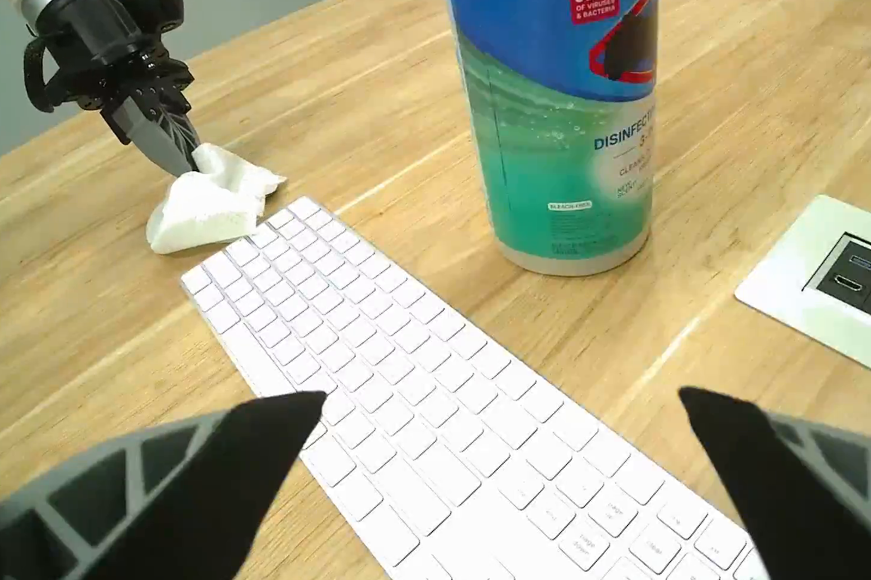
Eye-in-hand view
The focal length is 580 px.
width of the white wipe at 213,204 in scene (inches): 3
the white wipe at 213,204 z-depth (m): 0.42
